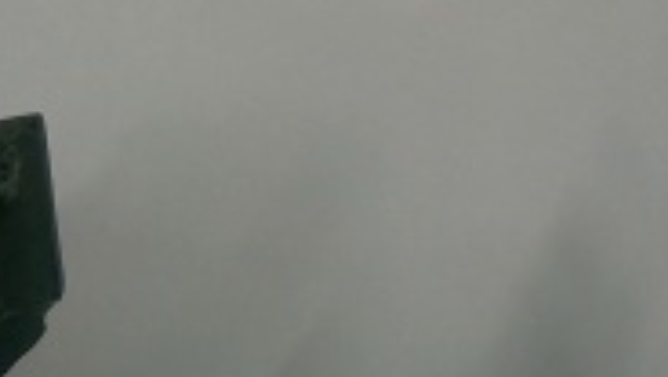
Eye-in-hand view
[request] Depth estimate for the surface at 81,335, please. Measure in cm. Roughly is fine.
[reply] 15 cm
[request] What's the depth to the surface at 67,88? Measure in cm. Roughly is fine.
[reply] 17 cm
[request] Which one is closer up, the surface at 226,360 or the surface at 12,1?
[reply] the surface at 226,360
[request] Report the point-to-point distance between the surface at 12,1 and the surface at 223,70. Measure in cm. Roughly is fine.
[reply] 5 cm
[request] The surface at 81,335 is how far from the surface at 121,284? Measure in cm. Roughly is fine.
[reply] 1 cm
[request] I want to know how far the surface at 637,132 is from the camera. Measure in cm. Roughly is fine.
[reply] 17 cm
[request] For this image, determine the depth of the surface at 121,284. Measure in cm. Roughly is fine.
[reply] 15 cm
